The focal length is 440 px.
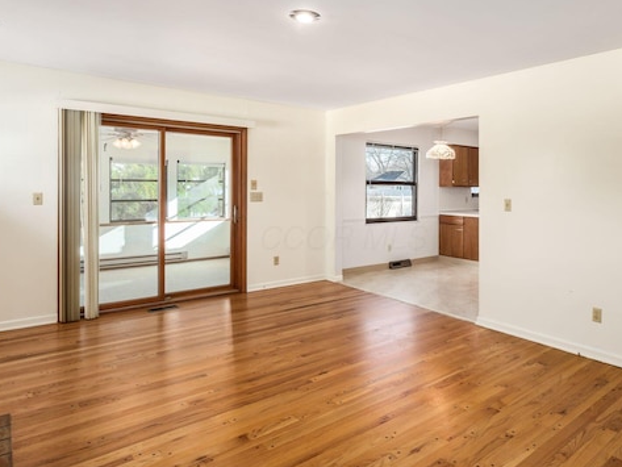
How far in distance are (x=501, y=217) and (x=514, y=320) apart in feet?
3.16

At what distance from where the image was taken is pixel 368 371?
317cm

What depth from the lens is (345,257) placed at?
680 cm

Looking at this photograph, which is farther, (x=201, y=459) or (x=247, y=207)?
(x=247, y=207)

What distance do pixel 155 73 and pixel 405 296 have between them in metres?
3.69

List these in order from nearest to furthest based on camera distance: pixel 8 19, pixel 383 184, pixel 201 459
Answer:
pixel 201 459 < pixel 8 19 < pixel 383 184

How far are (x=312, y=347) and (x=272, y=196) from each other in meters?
2.66

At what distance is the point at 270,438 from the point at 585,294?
8.92 ft

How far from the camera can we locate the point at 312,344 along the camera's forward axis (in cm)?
378

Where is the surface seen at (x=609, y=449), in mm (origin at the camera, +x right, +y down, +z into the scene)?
(1544, 1115, 2134)

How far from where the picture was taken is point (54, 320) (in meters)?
4.51

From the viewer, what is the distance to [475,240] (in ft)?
24.4

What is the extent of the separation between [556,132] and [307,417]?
2.99 metres

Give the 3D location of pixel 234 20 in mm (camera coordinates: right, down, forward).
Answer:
(-482, -1372, 2864)

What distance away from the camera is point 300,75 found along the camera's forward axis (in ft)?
13.8

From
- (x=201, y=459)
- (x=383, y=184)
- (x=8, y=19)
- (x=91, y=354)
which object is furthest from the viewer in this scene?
(x=383, y=184)

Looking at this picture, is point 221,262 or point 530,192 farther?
point 221,262

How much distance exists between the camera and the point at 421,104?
15.5ft

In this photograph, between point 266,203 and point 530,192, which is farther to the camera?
point 266,203

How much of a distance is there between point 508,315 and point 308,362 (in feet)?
6.49

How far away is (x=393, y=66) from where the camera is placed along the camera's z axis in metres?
3.79

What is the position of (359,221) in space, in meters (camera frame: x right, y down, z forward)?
(0.79, -0.19, 6.90)

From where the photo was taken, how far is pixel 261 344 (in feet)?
12.5
